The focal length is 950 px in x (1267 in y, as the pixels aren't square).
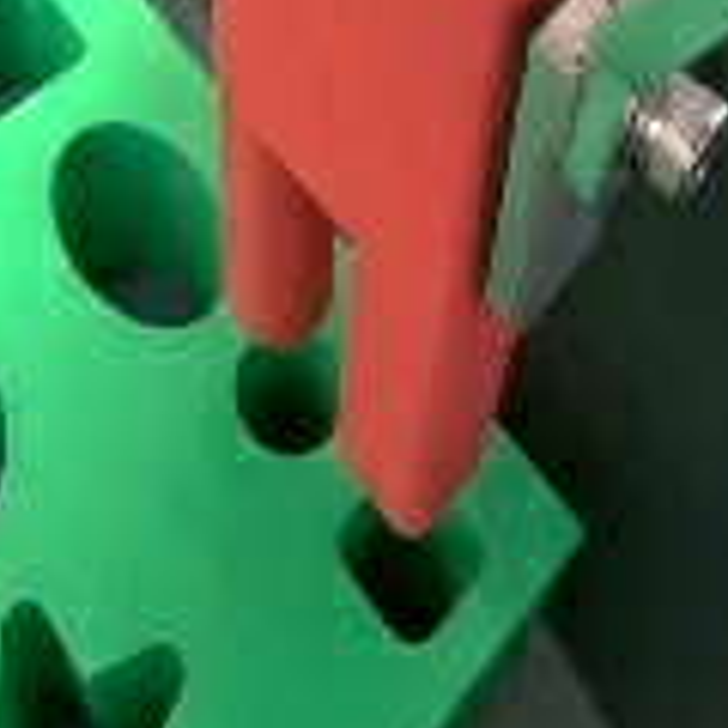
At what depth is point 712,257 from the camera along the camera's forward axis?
200 mm

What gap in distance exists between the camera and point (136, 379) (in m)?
0.219

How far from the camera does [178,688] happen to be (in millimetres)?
204

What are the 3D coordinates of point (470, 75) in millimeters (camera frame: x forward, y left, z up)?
(118, -13, 27)

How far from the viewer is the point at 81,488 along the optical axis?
20.7cm

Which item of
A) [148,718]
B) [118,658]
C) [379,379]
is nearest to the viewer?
[379,379]

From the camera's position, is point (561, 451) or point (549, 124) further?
point (561, 451)

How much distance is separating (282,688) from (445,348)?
0.074 meters

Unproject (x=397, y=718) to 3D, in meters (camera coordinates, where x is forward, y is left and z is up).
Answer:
(0.196, -0.006, -0.053)

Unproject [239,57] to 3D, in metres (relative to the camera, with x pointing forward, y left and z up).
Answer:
(0.154, 0.021, 0.038)

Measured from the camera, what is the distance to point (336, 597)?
204mm

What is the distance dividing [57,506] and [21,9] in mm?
139

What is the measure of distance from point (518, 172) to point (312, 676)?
4.14 inches

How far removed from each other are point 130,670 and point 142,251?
113 mm

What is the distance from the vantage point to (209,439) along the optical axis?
0.705 ft

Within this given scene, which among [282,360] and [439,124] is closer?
[439,124]

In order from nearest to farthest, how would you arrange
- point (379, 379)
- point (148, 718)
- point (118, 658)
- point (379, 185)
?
1. point (379, 185)
2. point (379, 379)
3. point (118, 658)
4. point (148, 718)

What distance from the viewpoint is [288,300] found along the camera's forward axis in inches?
7.59

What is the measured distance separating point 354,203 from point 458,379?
0.028 metres

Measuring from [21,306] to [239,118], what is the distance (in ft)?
0.286

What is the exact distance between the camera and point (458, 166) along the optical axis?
0.127 meters

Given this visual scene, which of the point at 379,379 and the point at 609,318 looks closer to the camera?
the point at 379,379

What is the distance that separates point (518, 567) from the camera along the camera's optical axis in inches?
8.33
